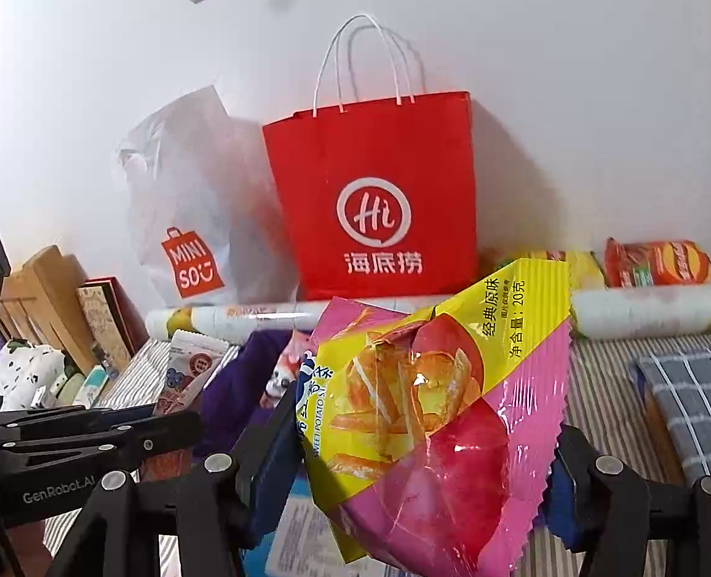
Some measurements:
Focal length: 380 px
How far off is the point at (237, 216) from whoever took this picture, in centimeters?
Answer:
Roughly 45.6 cm
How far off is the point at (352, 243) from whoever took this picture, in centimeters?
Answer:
Roughly 44.9 cm
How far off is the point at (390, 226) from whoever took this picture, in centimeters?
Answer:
Roughly 42.1 cm
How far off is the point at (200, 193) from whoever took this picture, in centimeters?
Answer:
Roughly 42.5 cm
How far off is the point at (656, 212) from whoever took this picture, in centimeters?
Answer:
Roughly 41.8 cm
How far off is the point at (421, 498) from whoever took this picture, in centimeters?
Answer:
Roughly 8.1 cm
